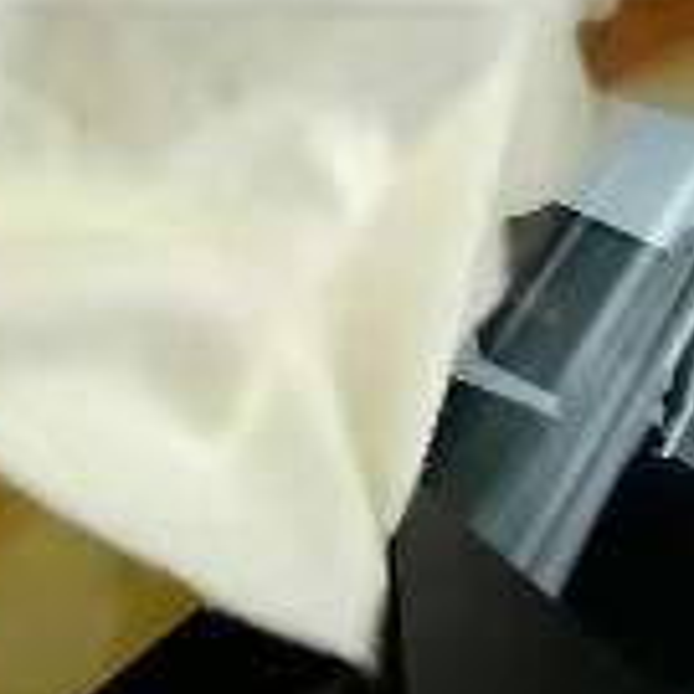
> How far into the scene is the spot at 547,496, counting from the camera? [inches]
Roughly 19.6 in
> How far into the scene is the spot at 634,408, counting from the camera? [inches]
Roughly 21.8 in
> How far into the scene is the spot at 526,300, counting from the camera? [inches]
Roughly 17.6 in
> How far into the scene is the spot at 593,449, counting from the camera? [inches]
Roughly 21.1 in
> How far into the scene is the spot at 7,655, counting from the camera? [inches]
Roughly 8.7 in
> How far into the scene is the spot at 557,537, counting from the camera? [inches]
Roughly 20.0 in
